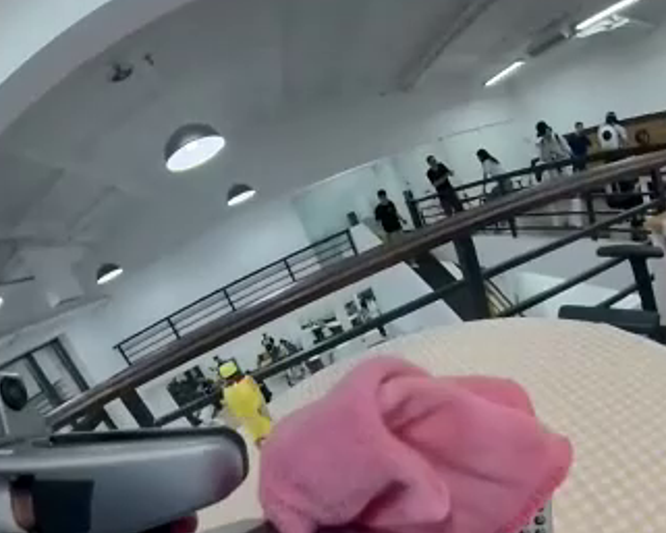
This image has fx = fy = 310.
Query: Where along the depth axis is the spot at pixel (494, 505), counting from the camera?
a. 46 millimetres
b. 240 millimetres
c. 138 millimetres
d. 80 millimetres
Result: d.
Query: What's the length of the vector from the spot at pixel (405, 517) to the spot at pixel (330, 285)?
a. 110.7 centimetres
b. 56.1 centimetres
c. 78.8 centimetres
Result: c.
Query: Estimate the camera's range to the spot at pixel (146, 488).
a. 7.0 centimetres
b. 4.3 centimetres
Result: a.
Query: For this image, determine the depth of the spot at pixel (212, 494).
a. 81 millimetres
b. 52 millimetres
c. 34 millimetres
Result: a.
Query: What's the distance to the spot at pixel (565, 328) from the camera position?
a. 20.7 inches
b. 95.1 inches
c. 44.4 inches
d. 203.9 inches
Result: a.
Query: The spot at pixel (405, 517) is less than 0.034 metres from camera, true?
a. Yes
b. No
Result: b.
